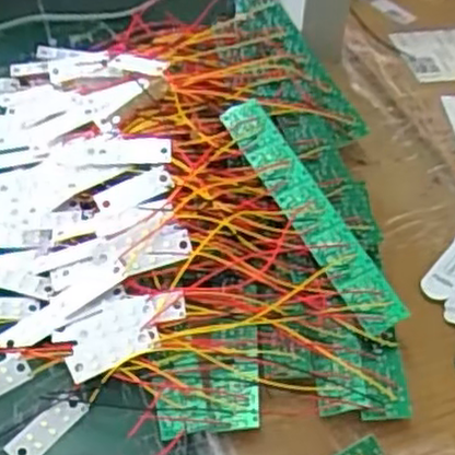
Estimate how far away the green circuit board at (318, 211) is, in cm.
44.7
